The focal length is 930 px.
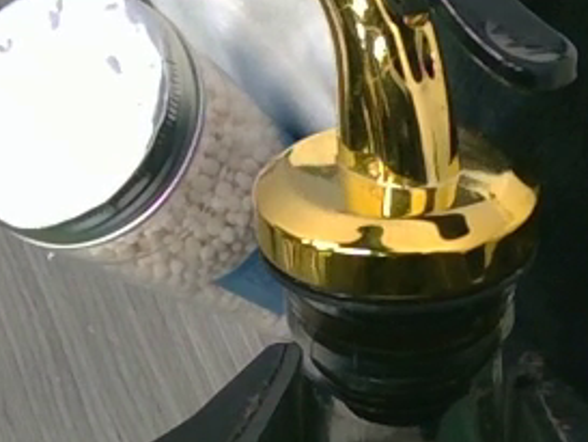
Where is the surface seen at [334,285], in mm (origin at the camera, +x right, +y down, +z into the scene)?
(5, 7, 103)

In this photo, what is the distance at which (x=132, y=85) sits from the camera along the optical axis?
0.199m

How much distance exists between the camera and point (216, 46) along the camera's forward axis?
28.4 cm

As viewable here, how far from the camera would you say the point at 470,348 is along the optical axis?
112 mm

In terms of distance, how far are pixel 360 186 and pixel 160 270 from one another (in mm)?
137

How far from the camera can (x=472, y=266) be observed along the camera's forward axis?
10.1 cm

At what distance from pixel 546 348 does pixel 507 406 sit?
30mm

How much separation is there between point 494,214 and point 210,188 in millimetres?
120

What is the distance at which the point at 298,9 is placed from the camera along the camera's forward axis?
0.234 meters

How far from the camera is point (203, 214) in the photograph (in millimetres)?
220

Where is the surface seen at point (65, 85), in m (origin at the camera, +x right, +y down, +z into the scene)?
(-0.047, -0.028, 0.206)

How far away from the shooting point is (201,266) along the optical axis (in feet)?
0.786

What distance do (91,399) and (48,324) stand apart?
3.6cm

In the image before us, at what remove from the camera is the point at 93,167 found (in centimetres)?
19.8

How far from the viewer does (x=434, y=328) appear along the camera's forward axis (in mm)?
108

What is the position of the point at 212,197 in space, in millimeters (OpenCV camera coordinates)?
(-18, -5, 218)

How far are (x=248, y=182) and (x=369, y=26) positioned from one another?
0.132 m
